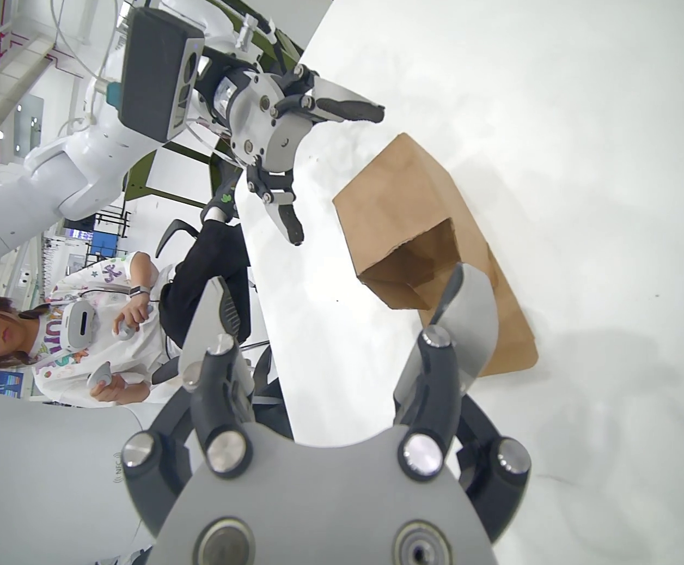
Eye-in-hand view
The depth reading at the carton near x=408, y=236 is 17 cm.
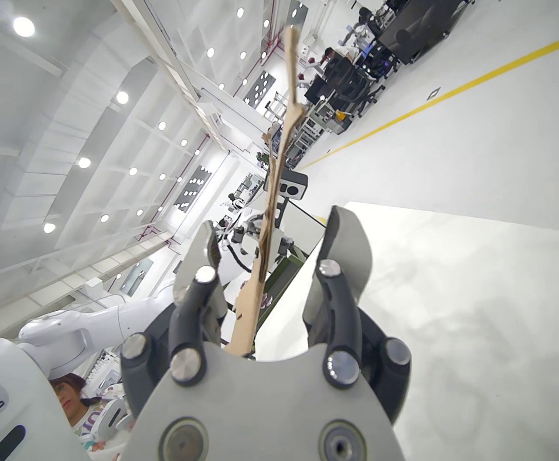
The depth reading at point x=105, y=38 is 275 cm.
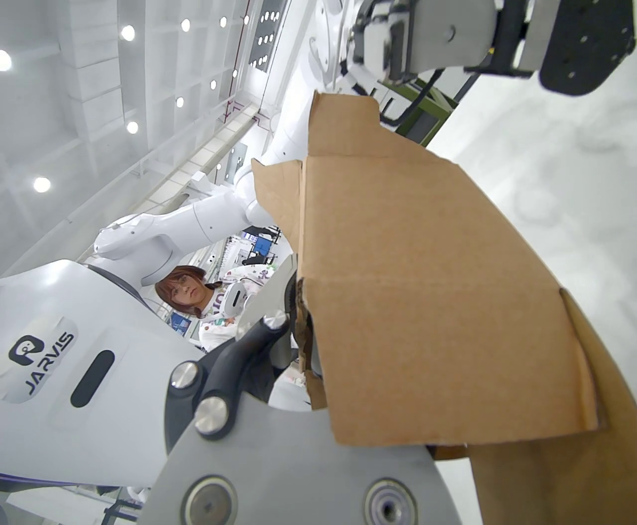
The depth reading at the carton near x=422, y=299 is 6 cm.
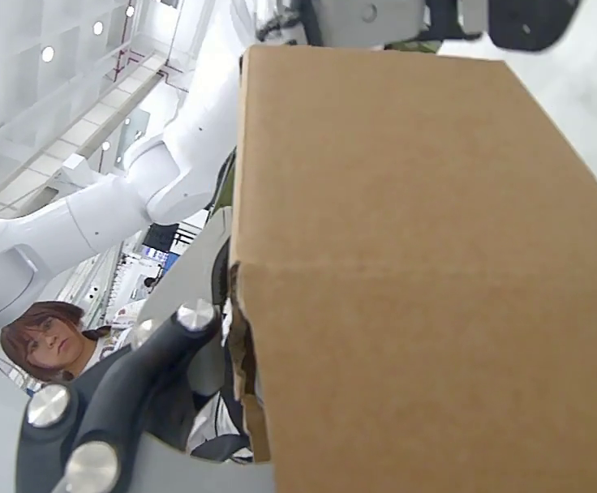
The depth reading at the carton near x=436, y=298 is 7 cm.
